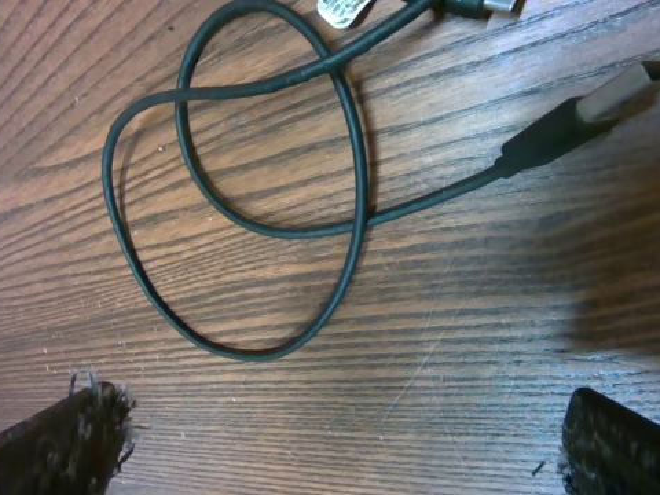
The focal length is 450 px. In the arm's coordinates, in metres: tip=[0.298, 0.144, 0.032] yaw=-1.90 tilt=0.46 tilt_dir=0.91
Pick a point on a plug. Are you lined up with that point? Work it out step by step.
Plug: at (589, 116)
Where the gripper would land: (412, 328)
Offset right in the image ≈ 0.038 m
Offset up in the image ≈ 0.059 m
Image right, in the arm's axes = (cos(yaw), sin(yaw)) = (cos(-1.90), sin(-1.90)) = (-0.323, -0.946)
Image up, in the arm's axes = (-sin(yaw), cos(yaw)) = (0.946, -0.323)
Move = offset right × image right + offset up × image up = 0.038 × (-0.323, -0.946) + 0.059 × (0.946, -0.323) = (0.044, -0.055) m
New position = tip + move = (0.298, 0.144) + (0.044, -0.055) = (0.342, 0.089) m
Length of the move = √(0.044² + (-0.055)²) = 0.070 m
Lined up (within 0.02 m)? 0.070 ≥ 0.02, so no
